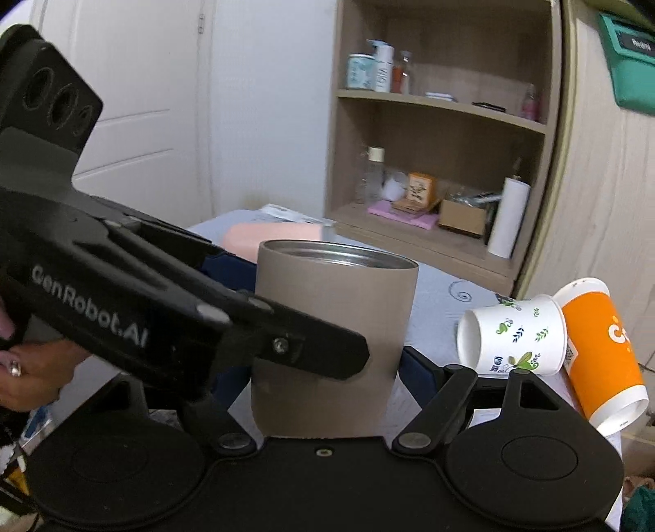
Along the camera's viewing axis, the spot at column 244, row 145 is 50.1 inches out.
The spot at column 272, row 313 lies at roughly 3.3 inches from the camera.
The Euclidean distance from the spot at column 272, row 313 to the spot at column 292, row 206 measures 49.3 inches.
